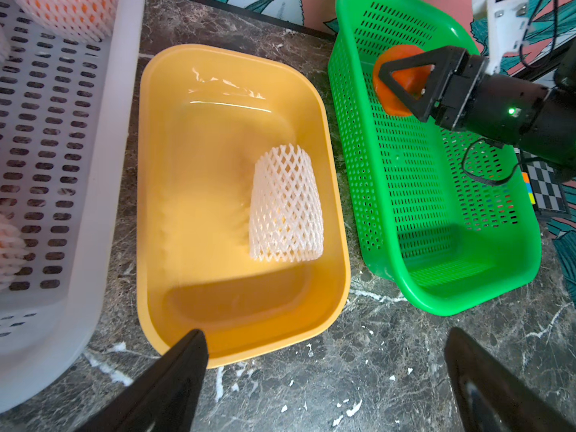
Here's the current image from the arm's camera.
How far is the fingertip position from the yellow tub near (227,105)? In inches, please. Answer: The yellow tub near (227,105) is 10.4 inches away.
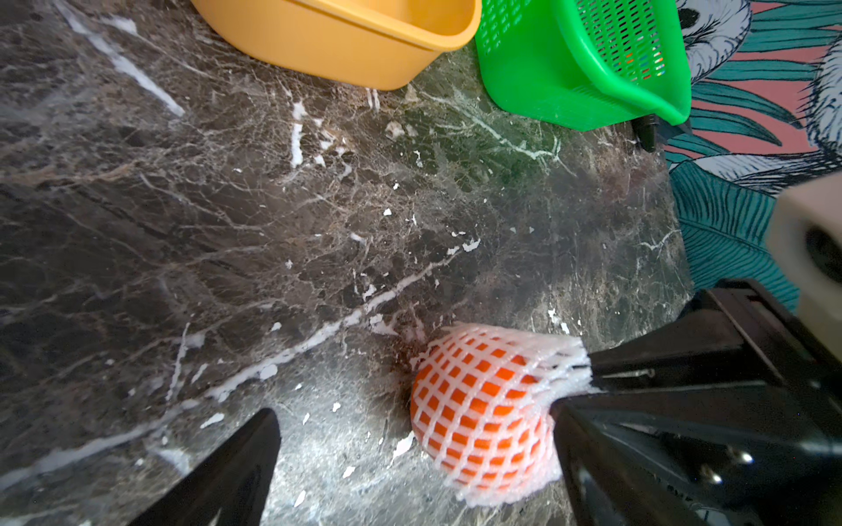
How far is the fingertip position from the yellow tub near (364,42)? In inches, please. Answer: The yellow tub near (364,42) is 6.4 inches away.
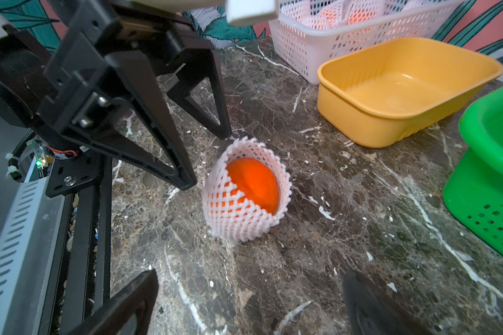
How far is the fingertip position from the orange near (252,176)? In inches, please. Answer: The orange near (252,176) is 3.9 inches away.
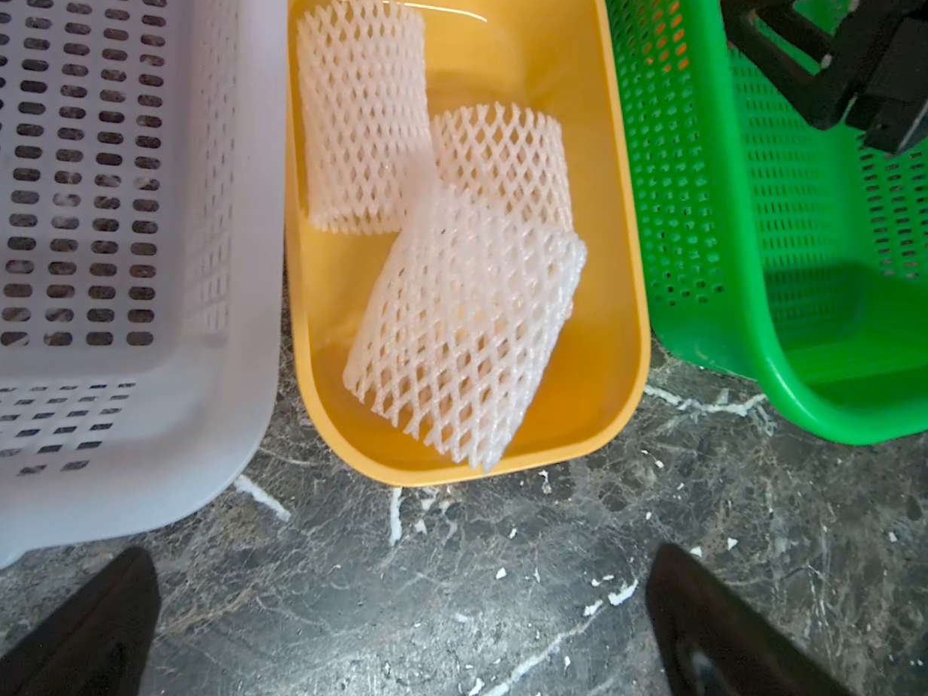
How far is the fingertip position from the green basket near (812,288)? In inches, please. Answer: The green basket near (812,288) is 15.7 inches away.
